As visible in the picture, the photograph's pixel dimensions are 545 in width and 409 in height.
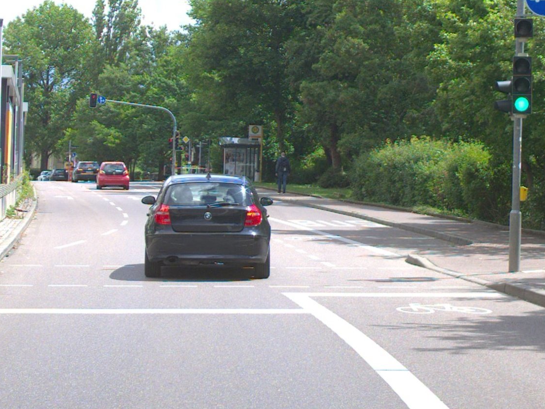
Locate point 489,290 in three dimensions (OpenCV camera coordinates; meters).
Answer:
(2.74, 1.08, 21.20)

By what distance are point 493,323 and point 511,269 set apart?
316 inches

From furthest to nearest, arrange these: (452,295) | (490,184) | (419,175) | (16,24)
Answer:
(419,175) → (490,184) → (16,24) → (452,295)

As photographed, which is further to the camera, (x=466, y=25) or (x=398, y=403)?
(x=466, y=25)

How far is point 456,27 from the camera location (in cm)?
3933

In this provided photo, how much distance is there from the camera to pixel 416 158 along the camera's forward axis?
5439 centimetres

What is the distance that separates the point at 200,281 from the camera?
22297mm

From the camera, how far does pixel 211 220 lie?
70.7 feet

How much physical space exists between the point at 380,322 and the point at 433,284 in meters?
5.83

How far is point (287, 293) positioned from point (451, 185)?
99.8 feet

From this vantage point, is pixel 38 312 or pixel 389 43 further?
pixel 389 43

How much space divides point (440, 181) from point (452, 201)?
0.73m

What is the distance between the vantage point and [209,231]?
70.7 feet

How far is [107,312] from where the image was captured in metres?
17.4

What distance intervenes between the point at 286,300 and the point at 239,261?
2.56 metres

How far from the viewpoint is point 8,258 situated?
25407mm

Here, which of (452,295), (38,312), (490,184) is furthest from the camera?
(490,184)

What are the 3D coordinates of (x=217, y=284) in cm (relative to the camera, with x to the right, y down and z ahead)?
(-72, 102, 2165)

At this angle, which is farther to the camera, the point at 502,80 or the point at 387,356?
the point at 502,80

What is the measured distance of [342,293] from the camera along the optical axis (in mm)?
20374

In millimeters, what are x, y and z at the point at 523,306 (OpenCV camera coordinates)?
(2788, 1131, 18673)

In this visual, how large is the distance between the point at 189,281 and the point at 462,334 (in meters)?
7.33

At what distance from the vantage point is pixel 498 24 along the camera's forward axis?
111ft
